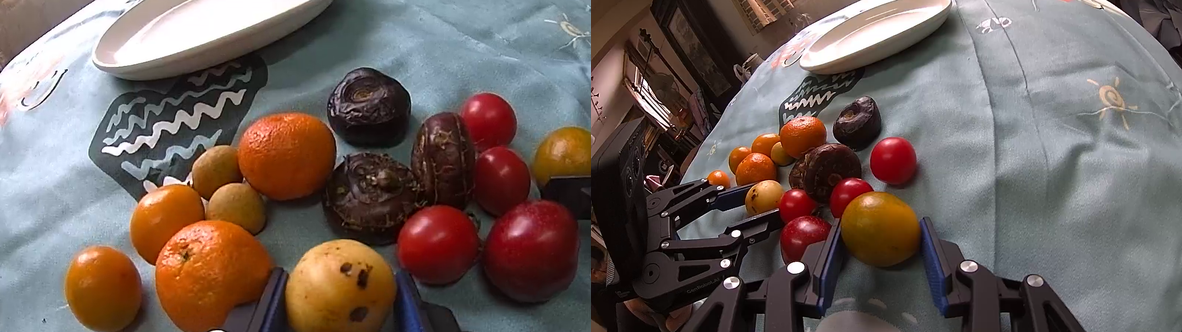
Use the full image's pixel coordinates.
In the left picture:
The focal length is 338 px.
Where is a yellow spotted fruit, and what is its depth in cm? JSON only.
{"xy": [339, 295], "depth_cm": 9.7}
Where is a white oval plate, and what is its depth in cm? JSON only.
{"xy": [224, 13], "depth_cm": 28.9}
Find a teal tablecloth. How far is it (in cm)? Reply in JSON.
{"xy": [478, 24], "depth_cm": 23.6}
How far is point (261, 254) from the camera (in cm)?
11.6
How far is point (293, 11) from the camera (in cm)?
20.6
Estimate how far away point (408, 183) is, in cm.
13.6
